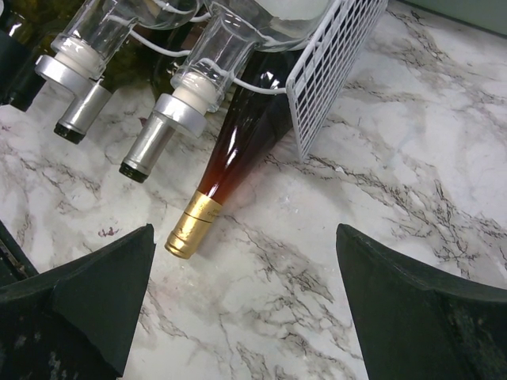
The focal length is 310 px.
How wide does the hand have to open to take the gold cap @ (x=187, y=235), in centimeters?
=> Roughly 2.8 cm.
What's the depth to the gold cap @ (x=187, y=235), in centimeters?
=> 28.8 cm from the camera.
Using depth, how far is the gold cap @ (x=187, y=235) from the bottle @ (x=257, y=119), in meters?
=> It's about 0.125 m.
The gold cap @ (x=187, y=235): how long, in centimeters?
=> I'd guess 6.2 cm.
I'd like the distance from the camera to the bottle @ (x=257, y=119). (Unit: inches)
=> Estimated at 11.2 in.
